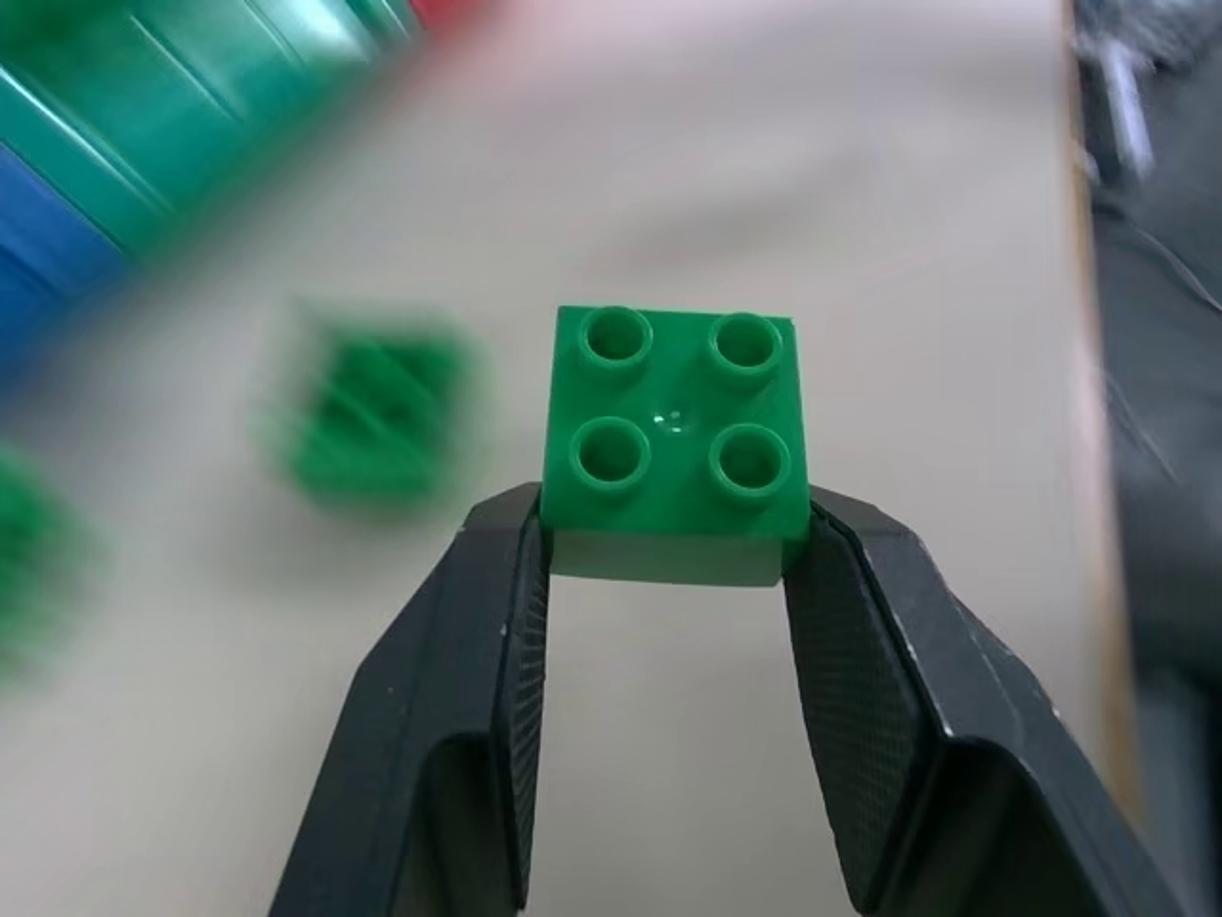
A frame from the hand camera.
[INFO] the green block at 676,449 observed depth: 0.09 metres
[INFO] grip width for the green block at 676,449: 0.03 metres
